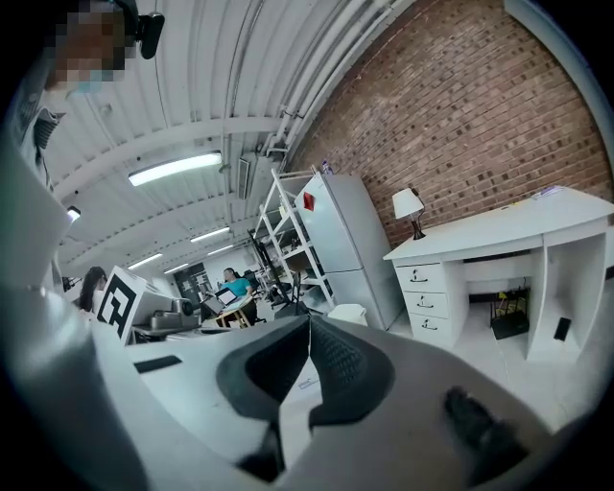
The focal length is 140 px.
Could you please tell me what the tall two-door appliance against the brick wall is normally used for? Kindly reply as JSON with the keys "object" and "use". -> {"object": "refrigerator", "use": "keeping food and drinks cold"}
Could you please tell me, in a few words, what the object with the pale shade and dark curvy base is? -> A table lamp
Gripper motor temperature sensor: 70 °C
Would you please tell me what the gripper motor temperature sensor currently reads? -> The gripper motor temperature sensor reads 70 °C.
Estimate how far from the lens the surface at x=351, y=215 is. Answer in m. Leave out the unit. -> 1.21
How far is it from the surface at x=327, y=312 over to the surface at x=402, y=257? Answer in m. Leave out the unit. -> 1.32
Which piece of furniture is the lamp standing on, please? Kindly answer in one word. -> Desk
